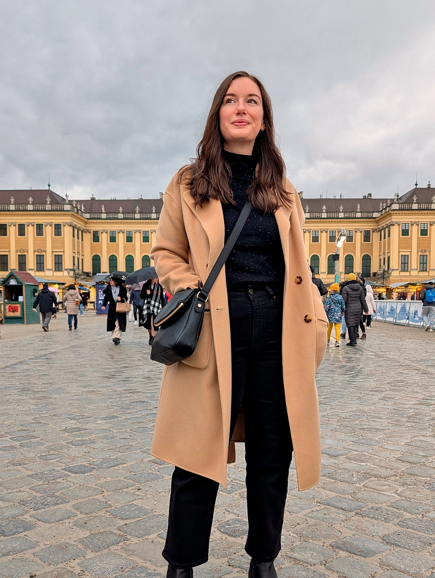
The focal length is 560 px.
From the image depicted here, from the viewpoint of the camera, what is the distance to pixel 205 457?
1.96 meters

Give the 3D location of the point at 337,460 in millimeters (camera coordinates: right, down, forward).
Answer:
(905, 1296, 4144)

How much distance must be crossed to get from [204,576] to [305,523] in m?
0.80

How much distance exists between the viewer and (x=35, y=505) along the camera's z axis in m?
3.15

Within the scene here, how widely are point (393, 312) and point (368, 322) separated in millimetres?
8352

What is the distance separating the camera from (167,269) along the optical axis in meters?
2.06

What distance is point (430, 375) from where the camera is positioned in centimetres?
894

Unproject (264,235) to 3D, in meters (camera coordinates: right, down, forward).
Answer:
(0.18, -0.20, 2.11)

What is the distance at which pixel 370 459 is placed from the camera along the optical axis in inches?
164

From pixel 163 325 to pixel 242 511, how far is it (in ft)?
5.59

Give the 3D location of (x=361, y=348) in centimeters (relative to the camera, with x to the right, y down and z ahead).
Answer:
(354, 147, 1371)

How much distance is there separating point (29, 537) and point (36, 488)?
76 centimetres

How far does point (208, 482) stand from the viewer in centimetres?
203

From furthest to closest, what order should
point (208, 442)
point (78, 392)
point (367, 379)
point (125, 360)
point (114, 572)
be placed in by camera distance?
1. point (125, 360)
2. point (367, 379)
3. point (78, 392)
4. point (114, 572)
5. point (208, 442)

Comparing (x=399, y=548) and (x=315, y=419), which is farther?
(x=399, y=548)

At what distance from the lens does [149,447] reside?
178 inches

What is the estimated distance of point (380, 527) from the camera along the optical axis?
9.52ft

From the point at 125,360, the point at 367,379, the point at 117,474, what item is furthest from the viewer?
the point at 125,360

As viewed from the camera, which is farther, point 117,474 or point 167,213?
point 117,474

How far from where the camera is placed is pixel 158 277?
7.12 ft

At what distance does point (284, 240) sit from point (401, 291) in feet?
173

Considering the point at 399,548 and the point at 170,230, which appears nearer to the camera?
the point at 170,230

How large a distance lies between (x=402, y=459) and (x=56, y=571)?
280 cm
